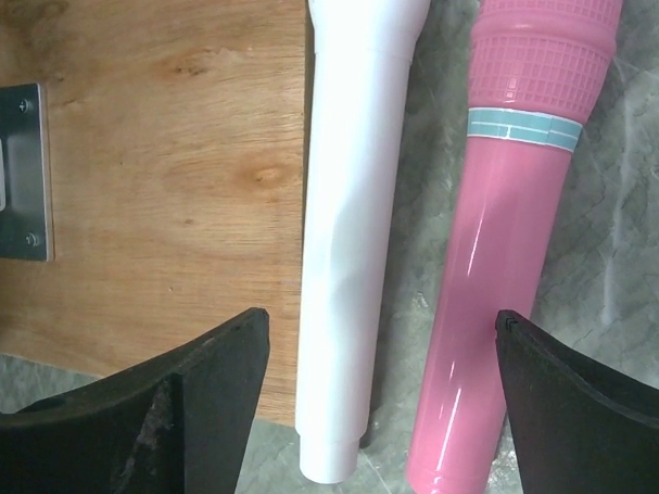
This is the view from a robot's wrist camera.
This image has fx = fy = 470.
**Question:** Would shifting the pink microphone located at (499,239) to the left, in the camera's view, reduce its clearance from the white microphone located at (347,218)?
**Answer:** Yes.

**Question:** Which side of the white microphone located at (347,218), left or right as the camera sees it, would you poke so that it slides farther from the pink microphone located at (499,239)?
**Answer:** Right.

